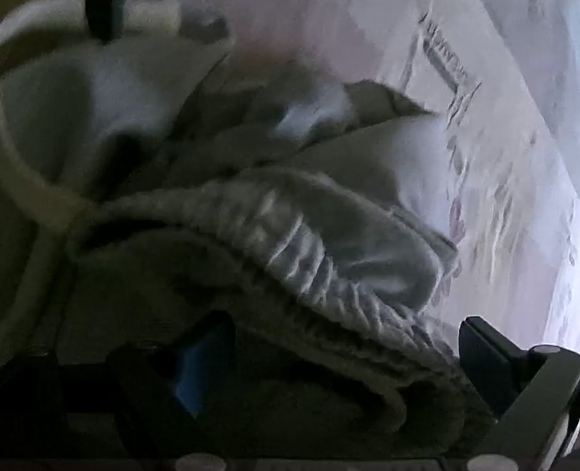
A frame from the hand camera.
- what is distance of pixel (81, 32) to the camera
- About 17 cm.
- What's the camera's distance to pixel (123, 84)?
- About 17 cm.
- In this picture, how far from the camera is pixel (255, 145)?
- About 19 cm.
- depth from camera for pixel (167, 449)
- About 7 cm.
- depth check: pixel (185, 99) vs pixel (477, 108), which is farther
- Pixel (477, 108).
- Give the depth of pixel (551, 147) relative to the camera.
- About 69 cm.
